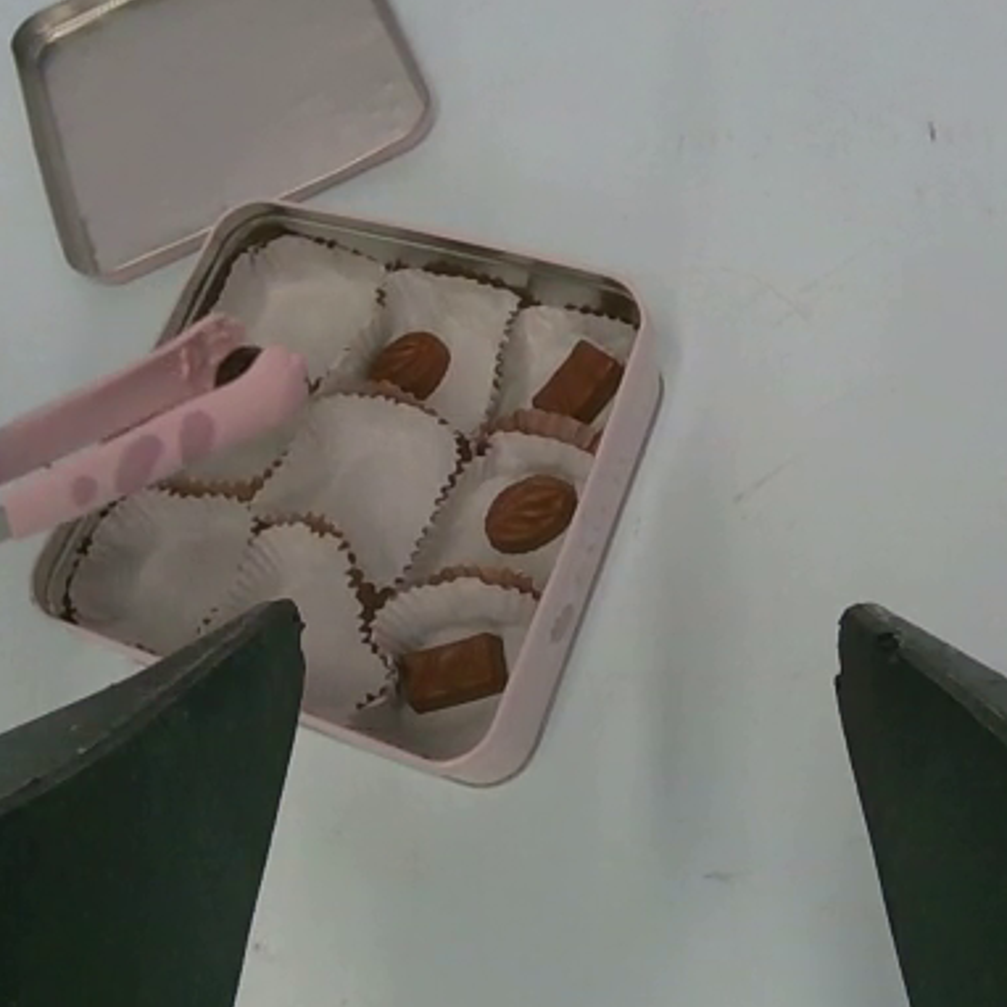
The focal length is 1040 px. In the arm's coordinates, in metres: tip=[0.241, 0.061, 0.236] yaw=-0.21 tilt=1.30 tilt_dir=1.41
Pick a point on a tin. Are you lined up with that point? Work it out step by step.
Tin: pixel (568, 620)
Spot straight below the gripper: (685, 811)
Error right in the image ≈ -0.037 m
Error up in the image ≈ 0.063 m
Image right, in the arm's axes = (cos(yaw), sin(yaw)) = (cos(-0.21), sin(-0.21)) = (0.978, -0.208)
Image up, in the arm's axes = (-sin(yaw), cos(yaw)) = (0.208, 0.978)
Move = error right × image right + error up × image up = -0.037 × (0.978, -0.208) + 0.063 × (0.208, 0.978) = (-0.023, 0.069) m
Target = tip + move = (0.241, 0.061) + (-0.023, 0.069) = (0.218, 0.130) m
Length of the move = √((-0.023)² + 0.069²) = 0.073 m
Lined up (within 0.02 m)? 0.073 ≥ 0.02, so no
